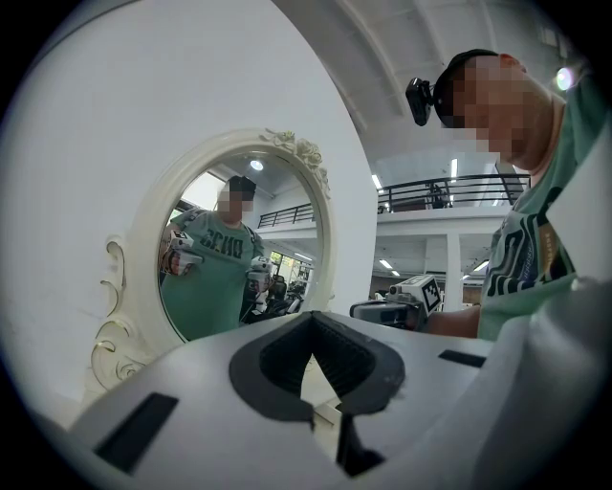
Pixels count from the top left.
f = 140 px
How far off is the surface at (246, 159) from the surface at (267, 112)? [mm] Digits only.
162
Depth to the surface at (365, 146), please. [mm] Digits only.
3764
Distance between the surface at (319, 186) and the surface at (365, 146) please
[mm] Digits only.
4643
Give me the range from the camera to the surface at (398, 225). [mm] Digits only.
2679
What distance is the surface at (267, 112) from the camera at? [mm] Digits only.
307
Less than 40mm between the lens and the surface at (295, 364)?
Nope
